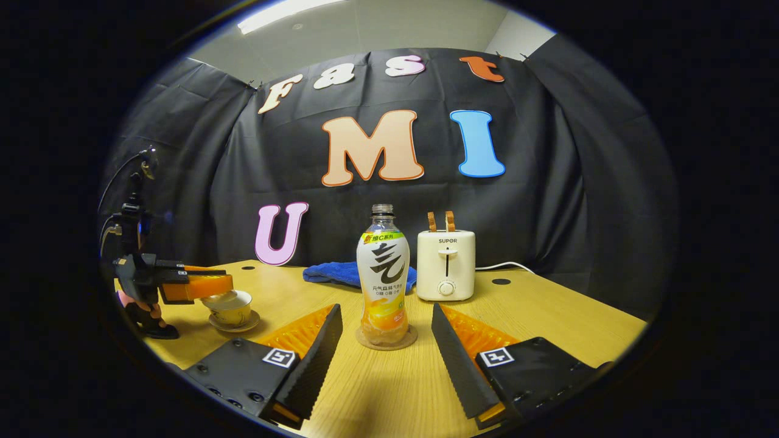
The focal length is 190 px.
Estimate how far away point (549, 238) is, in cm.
52.4
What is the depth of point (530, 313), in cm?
26.4
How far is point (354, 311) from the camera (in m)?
0.354
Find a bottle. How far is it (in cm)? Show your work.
Location: (382, 247)
Endpoints: (358, 274), (407, 274)
Apparent span = 407 - 358 = 49 px
Real span ~ 5.8 cm
Distance from the camera = focal length * real span / apparent span = 190 * 5.8 / 49 = 22.5 cm
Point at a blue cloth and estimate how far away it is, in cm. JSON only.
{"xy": [336, 272], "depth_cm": 48.6}
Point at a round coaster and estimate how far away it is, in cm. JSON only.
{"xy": [409, 338], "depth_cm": 24.9}
